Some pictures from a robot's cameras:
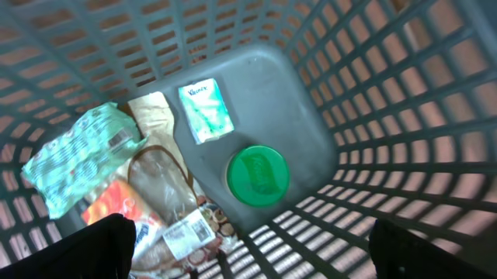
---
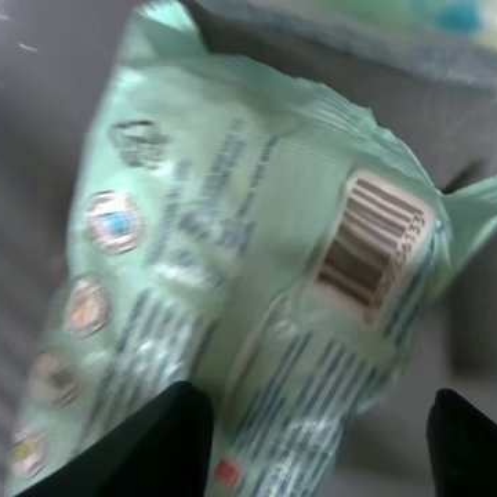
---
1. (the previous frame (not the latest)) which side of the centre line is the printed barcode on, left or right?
left
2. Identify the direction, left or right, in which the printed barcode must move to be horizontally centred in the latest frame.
left
